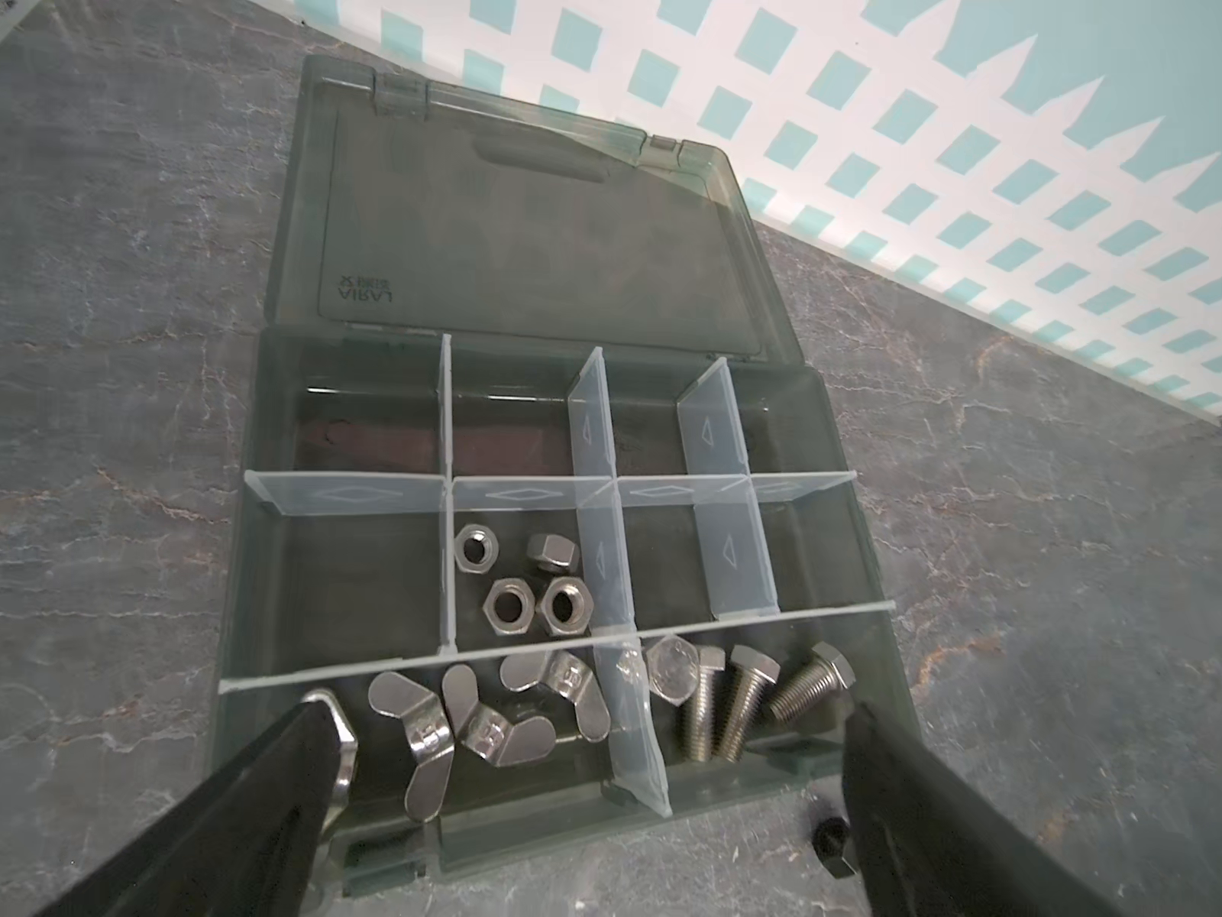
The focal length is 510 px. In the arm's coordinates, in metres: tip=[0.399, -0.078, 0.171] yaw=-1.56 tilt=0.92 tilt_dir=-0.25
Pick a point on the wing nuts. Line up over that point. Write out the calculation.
Wing nuts: pixel (475, 715)
Spot straight below the gripper: (467, 708)
Offset right in the picture ~ 0.004 m
Offset up in the picture ~ -0.003 m
Picture right, in the arm's axes = (cos(yaw), sin(yaw)) = (cos(-1.56), sin(-1.56)) = (0.011, -1.000)
Picture up, in the arm's axes = (-sin(yaw), cos(yaw)) = (1.000, 0.011)
Move = offset right * picture right + offset up * picture up = 0.004 * (0.011, -1.000) + (-0.003) * (1.000, 0.011) = (-0.003, -0.004) m
Target = tip + move = (0.399, -0.078) + (-0.003, -0.004) = (0.396, -0.082) m
Length of the move = sqrt((-0.003)**2 + (-0.004)**2) = 0.005 m
Already lined up (within 0.02 m)? 0.005 < 0.02, so yes
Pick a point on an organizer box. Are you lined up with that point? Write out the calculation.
Organizer box: pixel (862, 556)
Spot straight below the gripper: (467, 708)
Offset right in the picture ~ 0.200 m
Offset up in the picture ~ 0.067 m
Picture right, in the arm's axes = (cos(yaw), sin(yaw)) = (cos(-1.56), sin(-1.56)) = (0.011, -1.000)
Picture up, in the arm's axes = (-sin(yaw), cos(yaw)) = (1.000, 0.011)
Move = offset right * picture right + offset up * picture up = 0.200 * (0.011, -1.000) + 0.067 * (1.000, 0.011) = (0.069, -0.199) m
Target = tip + move = (0.399, -0.078) + (0.069, -0.199) = (0.468, -0.277) m
Length of the move = sqrt(0.069**2 + (-0.199)**2) = 0.211 m
Lined up (within 0.02 m)? 0.211 >= 0.02, so no
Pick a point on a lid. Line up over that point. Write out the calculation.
Lid: pixel (515, 222)
Spot straight below the gripper: (467, 708)
Offset right in the picture ~ 0.009 m
Offset up in the picture ~ 0.264 m
Picture right, in the arm's axes = (cos(yaw), sin(yaw)) = (cos(-1.56), sin(-1.56)) = (0.011, -1.000)
Picture up, in the arm's axes = (-sin(yaw), cos(yaw)) = (1.000, 0.011)
Move = offset right * picture right + offset up * picture up = 0.009 * (0.011, -1.000) + 0.264 * (1.000, 0.011) = (0.264, -0.006) m
Target = tip + move = (0.399, -0.078) + (0.264, -0.006) = (0.663, -0.084) m
Length of the move = sqrt(0.264**2 + (-0.006)**2) = 0.264 m
Already lined up (within 0.02 m)? 0.264 >= 0.02, so no
